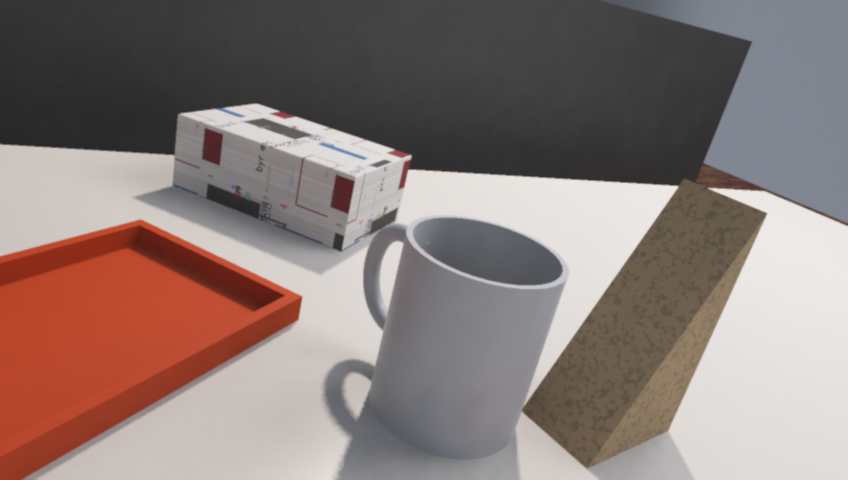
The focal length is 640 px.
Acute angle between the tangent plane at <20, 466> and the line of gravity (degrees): 0
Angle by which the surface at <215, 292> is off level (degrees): 0
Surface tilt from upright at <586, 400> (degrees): 29
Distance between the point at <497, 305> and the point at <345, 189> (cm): 22.5
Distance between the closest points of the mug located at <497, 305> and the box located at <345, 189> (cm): 11.2
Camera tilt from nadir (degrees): 68
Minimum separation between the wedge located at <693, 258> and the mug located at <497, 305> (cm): 0.6
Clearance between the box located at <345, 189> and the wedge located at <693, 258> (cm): 19.5
